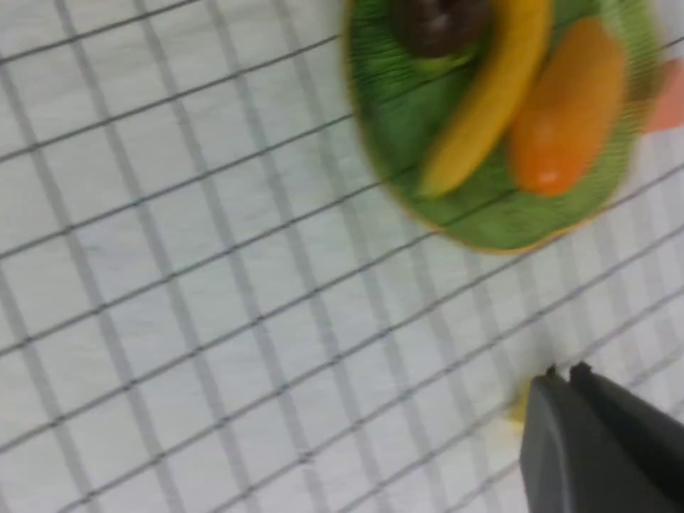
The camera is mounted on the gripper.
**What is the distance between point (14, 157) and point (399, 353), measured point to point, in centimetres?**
That's roughly 27.6 centimetres.

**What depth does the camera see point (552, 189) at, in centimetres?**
Around 47.1 centimetres.

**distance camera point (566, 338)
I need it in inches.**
The depth is 20.7 inches.

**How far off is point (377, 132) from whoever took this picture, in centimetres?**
The depth is 45.2 centimetres.

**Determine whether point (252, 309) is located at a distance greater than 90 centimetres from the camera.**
No

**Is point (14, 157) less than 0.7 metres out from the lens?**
Yes

